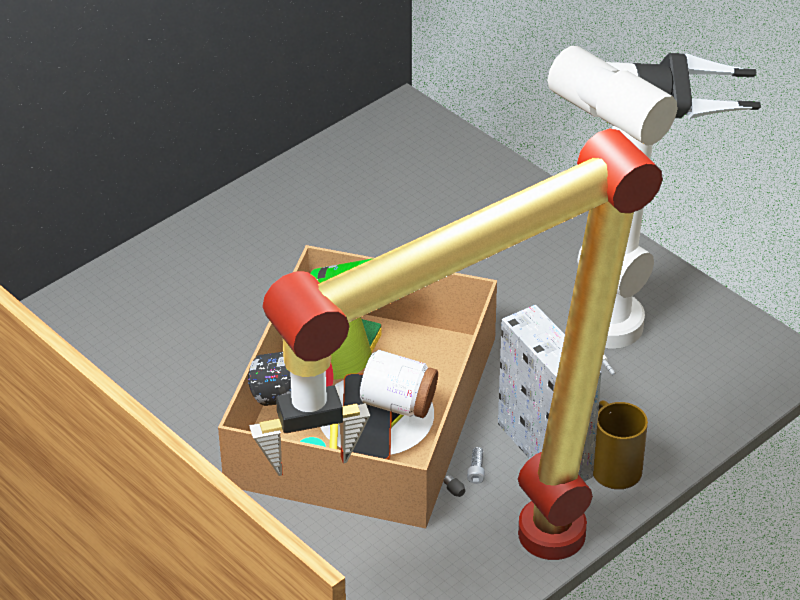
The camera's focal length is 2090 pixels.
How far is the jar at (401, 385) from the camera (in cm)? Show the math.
True size ~ 10.3 cm
Edge pixels: (364, 374), (433, 395)
Size in the image = sqrt((433 - 364)**2 + (395 - 374)**2) = 72 px
Distance = focal length * true size / size in the image = 2090 * 10.3 / 72 = 299.0 cm
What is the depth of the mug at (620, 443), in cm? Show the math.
True size ~ 12.2 cm
Edge pixels: (617, 488), (624, 402)
Size in the image = sqrt((624 - 617)**2 + (488 - 402)**2) = 86 px
Distance = focal length * true size / size in the image = 2090 * 12.2 / 86 = 296.5 cm
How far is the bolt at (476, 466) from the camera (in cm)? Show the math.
True size ~ 5.4 cm
Edge pixels: (476, 447), (476, 483)
Size in the image = 483 - 447 = 36 px
Distance = focal length * true size / size in the image = 2090 * 5.4 / 36 = 313.5 cm
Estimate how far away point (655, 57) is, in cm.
520.2
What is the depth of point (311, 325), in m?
2.334
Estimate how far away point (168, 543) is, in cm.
270.4
